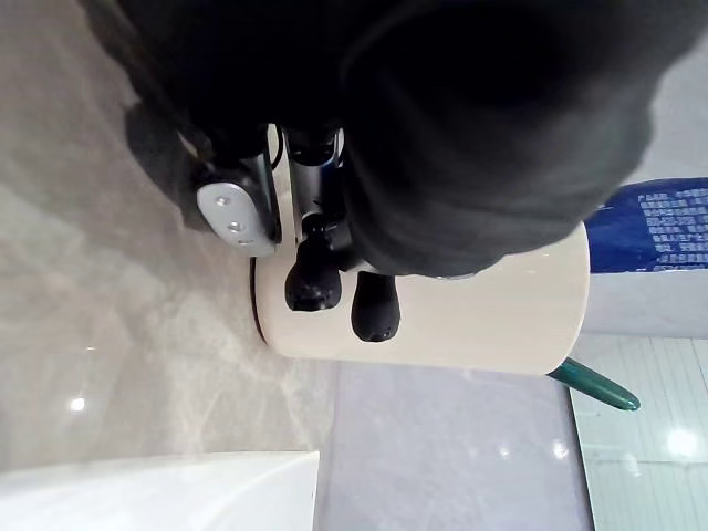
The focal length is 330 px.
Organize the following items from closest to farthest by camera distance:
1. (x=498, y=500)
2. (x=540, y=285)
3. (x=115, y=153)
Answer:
1. (x=115, y=153)
2. (x=540, y=285)
3. (x=498, y=500)

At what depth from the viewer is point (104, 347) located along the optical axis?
86mm

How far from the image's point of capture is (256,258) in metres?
0.17

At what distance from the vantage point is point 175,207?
0.364 feet

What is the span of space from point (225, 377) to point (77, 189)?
0.09 metres

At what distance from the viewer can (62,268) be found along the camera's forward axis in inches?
2.94

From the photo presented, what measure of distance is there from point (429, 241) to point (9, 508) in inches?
3.98

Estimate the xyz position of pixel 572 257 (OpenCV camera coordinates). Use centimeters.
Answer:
(9.3, -0.8, 14.9)

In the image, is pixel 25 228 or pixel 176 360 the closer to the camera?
pixel 25 228

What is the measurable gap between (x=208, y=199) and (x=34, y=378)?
0.199 feet

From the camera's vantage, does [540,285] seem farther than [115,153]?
Yes

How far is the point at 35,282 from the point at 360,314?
3.35 inches

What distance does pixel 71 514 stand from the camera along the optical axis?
0.257ft

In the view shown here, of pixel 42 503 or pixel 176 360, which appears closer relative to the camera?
pixel 42 503

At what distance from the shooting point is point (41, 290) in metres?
0.07

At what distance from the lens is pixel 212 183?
9.9 centimetres

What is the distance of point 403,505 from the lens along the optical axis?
0.37 m

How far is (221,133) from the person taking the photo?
0.293 feet

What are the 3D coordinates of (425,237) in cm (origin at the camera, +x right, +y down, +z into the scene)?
(1.3, -0.8, 7.1)

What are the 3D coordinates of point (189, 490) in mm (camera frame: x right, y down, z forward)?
(-63, 78, 122)

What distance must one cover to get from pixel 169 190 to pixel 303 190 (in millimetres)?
44

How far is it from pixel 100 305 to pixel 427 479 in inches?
15.63

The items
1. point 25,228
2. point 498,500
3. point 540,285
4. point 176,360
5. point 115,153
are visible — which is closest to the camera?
point 25,228
